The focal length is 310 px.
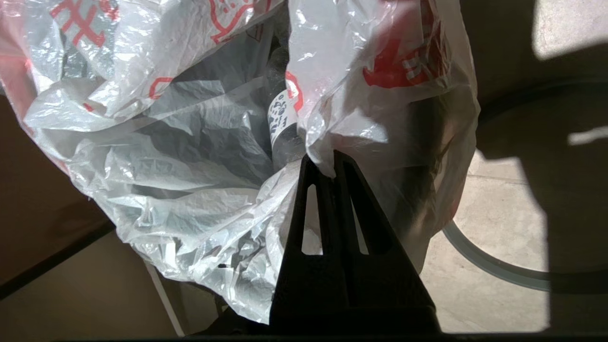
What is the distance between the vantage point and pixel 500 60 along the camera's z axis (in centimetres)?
30.8

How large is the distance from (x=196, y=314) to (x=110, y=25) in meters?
0.956

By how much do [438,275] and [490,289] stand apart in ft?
0.225

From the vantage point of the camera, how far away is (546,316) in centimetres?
40.7

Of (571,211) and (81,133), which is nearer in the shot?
(81,133)

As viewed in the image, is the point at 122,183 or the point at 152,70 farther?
the point at 122,183

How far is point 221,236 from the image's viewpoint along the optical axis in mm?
182

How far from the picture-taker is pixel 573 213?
339mm

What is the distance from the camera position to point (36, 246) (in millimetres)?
595

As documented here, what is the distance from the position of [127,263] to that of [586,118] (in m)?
0.940

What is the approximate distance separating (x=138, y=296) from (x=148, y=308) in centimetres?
5.9

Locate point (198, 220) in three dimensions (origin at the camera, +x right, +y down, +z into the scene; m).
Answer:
(-0.066, 0.030, 0.190)

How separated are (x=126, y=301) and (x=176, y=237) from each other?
769 mm

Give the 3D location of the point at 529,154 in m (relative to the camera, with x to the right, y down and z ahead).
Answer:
(0.247, -0.020, 0.332)

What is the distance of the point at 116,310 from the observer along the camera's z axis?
77.1cm

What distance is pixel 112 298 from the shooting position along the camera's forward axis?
29.94 inches

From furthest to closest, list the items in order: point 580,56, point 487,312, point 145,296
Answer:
point 145,296 → point 487,312 → point 580,56

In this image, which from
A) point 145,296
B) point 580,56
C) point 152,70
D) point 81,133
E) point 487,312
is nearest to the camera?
point 152,70

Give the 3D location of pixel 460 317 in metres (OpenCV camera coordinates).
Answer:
(0.243, 0.227, 0.472)

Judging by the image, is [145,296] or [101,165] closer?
[101,165]

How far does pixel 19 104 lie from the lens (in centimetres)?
18.7

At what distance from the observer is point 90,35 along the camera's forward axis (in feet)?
0.465

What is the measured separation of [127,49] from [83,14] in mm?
29
